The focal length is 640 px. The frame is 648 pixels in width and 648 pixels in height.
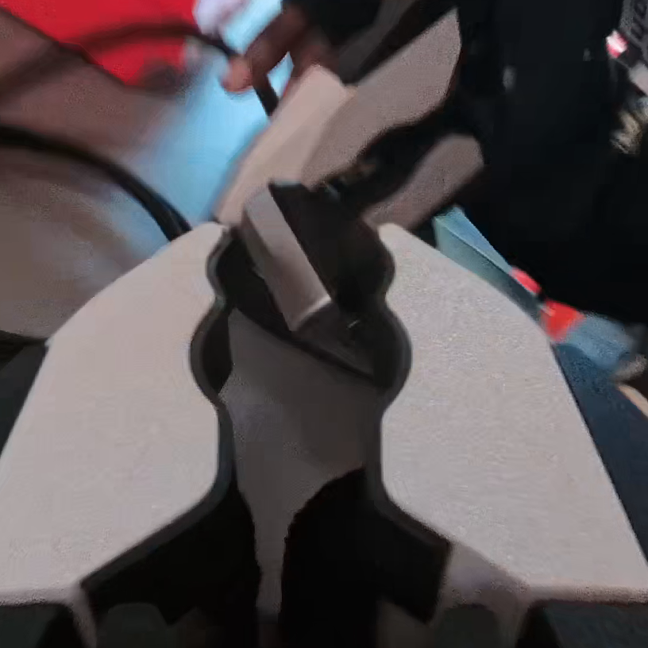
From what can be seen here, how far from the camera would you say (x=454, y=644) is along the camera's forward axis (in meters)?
0.060

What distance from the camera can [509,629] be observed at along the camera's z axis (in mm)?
67

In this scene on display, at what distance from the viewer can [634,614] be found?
2.50 inches

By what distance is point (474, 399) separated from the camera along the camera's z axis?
8.5cm

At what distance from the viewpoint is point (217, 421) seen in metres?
0.081
